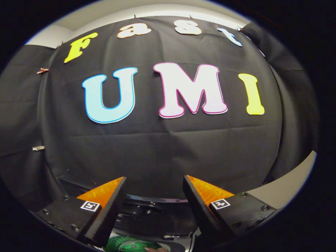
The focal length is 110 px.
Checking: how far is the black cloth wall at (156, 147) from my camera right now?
around 51.9cm
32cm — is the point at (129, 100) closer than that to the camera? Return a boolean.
false
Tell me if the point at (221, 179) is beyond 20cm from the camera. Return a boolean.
true
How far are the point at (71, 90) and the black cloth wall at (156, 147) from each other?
around 63.0cm
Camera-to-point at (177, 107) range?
around 51.7cm
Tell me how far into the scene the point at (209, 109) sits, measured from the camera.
around 52.9cm
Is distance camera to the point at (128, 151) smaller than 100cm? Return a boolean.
true
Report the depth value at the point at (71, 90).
around 46.4cm
